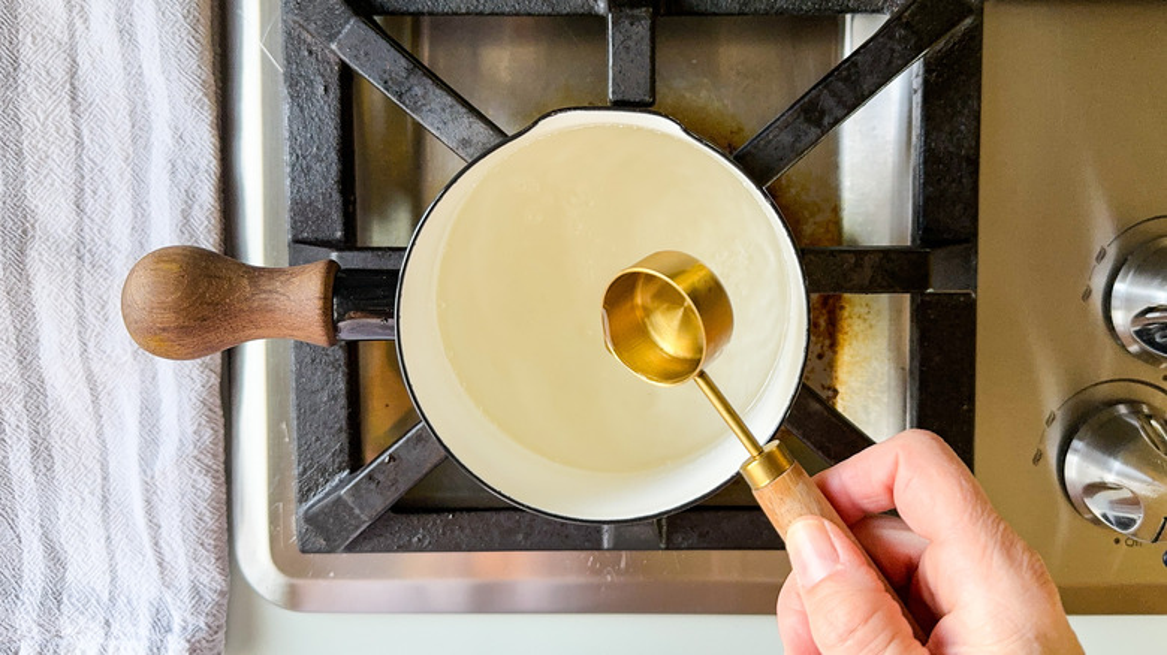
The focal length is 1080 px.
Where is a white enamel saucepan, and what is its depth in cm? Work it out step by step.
Position in the image: (542, 313)
Opposite edges: (123, 307), (805, 319)
Size in pixels = sqrt((805 - 123)^2 + (319 - 307)^2) = 682 px
Actual size ≈ 25.3 cm
Distance = focal length * actual size / size in pixels = 1080 * 25.3 / 682 = 40.1 cm
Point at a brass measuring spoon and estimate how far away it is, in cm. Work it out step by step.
Position in the image: (678, 352)
Opposite edges: (630, 268), (917, 633)
Size in pixels = sqrt((917 - 630)^2 + (633 - 268)^2) = 464 px
Actual size ≈ 15.6 cm
Distance = focal length * actual size / size in pixels = 1080 * 15.6 / 464 = 36.3 cm
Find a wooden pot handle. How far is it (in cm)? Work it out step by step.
Position in the image: (223, 302)
Opposite edges: (121, 302), (331, 302)
Size in pixels = 331 - 121 = 210 px
Actual size ≈ 6.8 cm
Distance = focal length * actual size / size in pixels = 1080 * 6.8 / 210 = 35.0 cm
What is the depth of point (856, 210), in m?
0.44
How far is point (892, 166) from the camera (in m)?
0.43
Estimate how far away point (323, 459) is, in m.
0.41
